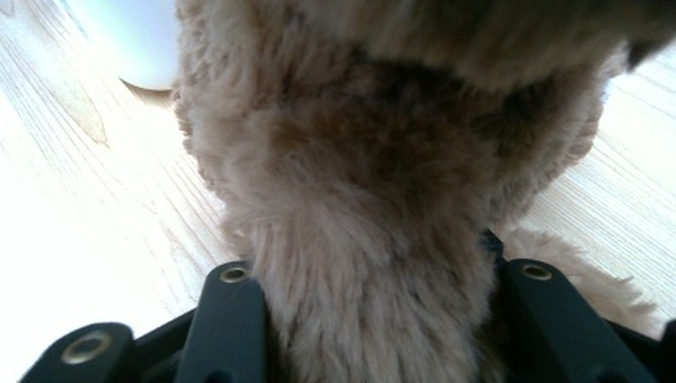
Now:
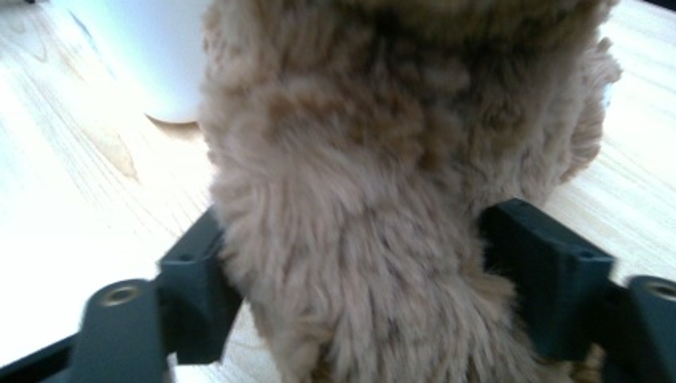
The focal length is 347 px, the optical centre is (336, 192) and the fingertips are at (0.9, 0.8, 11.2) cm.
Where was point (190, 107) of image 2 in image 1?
[168, 73]
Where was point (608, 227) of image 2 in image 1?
[594, 219]
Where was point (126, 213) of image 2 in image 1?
[94, 181]
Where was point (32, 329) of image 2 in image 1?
out of view
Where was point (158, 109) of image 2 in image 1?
[134, 74]
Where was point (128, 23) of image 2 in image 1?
out of view
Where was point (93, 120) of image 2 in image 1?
[62, 82]
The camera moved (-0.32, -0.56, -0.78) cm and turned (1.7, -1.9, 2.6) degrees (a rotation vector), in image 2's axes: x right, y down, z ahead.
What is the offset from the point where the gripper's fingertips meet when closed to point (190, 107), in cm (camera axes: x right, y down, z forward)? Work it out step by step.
Match in image 1: (168, 73)
Lens distortion: small
Corrected for the turn = (168, 73) rotated by (-1.7, 1.9, -2.6) degrees = (179, 93)
Shift in y = 93 - 107 = -14 px
Pixels from centre = 93 - 192 = -99 px
Depth = (focal length · move down - pixels from centre · move ahead) / shift = (347 · (-0.56) - (-99) · (-0.78)) / (-14) = (-194.32 - 77.22) / (-14) = -271.54 / (-14) = 19.4 cm
Right of the camera = (x - centre x) · depth / focal length = (190 - 336) · 19.4 / 347 = -8.2 cm
Down from the camera = (y - centre y) · depth / focal length = (107 - 192) · 19.4 / 347 = -4.8 cm
Offset = (right, down, depth) - fingertips = (-8.2, -4.8, 19.4) - (0.9, 0.8, 11.2) = (-9.1, -5.6, 8.2) cm
Between the fingers? no
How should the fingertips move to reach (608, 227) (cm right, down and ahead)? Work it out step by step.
Match in image 1: (594, 219)
Lens distortion: small
Corrected for the turn = (594, 219) rotated by (-1.7, 1.9, -2.6) degrees = (614, 218)
Shift in y = 218 - 227 = -9 px, too small to triangulate
Estimated depth ≈ 18.4 cm
Right of the camera ≈ 14.6 cm
Down from the camera ≈ 1.9 cm
Offset = (right, down, depth) - fingertips = (14.6, 1.9, 18.4) - (0.9, 0.8, 11.2) = (13.7, 1.1, 7.2) cm
Between the fingers? no
